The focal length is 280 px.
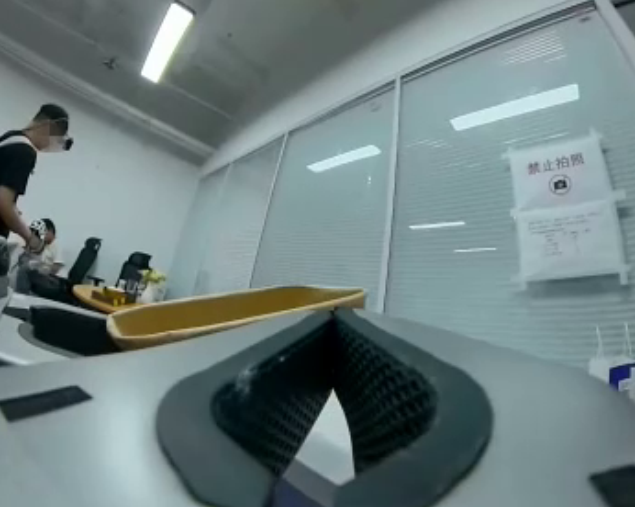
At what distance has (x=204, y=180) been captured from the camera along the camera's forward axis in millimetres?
3363

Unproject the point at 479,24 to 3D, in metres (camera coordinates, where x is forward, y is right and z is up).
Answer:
(0.939, 0.830, 1.098)

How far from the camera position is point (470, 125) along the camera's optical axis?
94.5cm

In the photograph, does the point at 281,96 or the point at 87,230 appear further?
the point at 87,230

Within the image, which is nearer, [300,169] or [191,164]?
[300,169]

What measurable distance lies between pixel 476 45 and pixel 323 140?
105.7 centimetres

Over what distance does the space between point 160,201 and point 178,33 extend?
7.315 feet

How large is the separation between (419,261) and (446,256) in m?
0.111

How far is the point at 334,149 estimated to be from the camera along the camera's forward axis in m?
1.567

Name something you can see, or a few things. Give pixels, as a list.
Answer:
- container (228, 315)

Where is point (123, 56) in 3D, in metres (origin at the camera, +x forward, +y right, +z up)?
(2.763, -2.779, 2.506)

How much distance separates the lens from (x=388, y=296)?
1.100m

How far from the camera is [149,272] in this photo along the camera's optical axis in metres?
2.209

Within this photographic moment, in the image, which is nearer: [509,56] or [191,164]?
[509,56]

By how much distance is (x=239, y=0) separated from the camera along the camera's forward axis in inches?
74.19

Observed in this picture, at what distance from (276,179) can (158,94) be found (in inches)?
102.77

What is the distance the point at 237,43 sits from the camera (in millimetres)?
2404

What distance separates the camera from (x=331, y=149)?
5.227 feet
